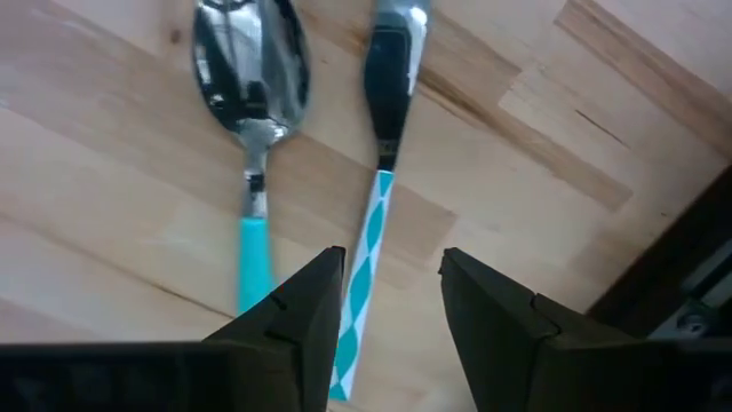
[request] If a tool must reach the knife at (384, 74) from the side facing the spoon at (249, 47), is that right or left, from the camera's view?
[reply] left
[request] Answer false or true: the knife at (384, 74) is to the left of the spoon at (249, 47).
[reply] false
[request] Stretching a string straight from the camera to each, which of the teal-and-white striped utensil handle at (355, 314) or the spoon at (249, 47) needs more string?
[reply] the teal-and-white striped utensil handle
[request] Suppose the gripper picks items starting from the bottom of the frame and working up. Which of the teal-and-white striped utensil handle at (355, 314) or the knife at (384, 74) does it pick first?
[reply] the teal-and-white striped utensil handle
